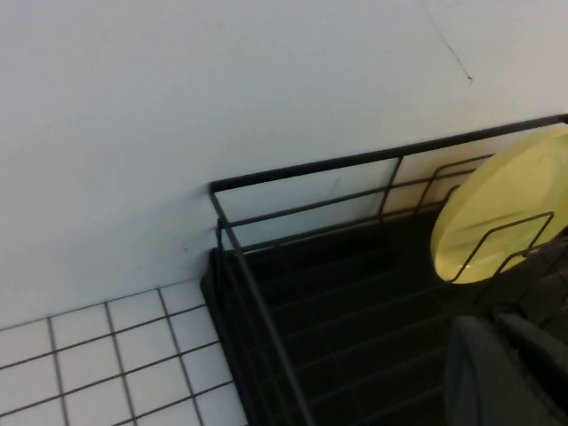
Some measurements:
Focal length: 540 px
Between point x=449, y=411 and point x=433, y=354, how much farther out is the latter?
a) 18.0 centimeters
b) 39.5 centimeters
b
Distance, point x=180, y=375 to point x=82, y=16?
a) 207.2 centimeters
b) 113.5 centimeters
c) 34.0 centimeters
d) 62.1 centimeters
c
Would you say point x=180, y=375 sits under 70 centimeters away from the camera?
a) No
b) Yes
b
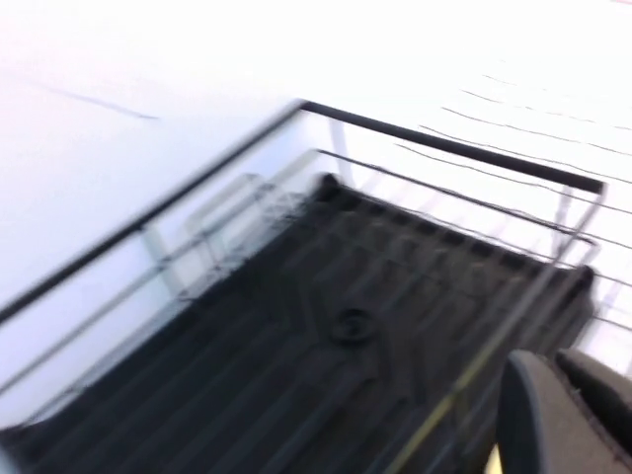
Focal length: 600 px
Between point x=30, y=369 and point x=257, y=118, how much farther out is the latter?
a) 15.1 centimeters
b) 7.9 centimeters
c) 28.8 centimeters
b
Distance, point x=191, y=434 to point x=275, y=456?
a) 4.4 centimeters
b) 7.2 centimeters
b
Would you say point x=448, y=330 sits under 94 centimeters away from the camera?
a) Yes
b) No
a
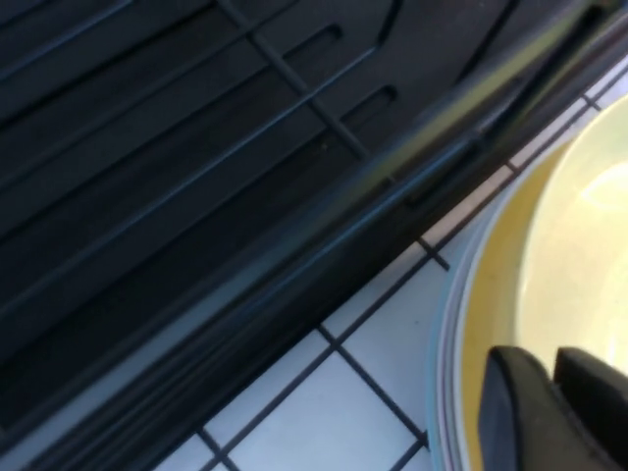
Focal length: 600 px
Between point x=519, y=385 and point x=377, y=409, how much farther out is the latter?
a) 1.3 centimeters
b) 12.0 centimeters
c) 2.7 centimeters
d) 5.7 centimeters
b
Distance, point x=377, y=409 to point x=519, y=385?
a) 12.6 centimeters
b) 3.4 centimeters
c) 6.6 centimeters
a
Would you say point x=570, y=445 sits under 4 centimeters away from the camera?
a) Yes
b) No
b
